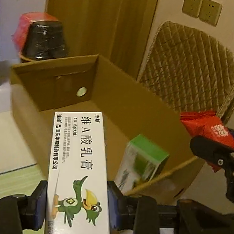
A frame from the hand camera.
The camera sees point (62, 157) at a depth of six inches.
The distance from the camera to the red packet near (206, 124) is eight inches.
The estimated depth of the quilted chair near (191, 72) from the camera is thirty-three inches.
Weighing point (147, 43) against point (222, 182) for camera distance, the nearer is point (222, 182).
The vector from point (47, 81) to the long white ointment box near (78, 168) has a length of fifteen inches.
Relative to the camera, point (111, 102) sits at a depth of twenty-one inches.
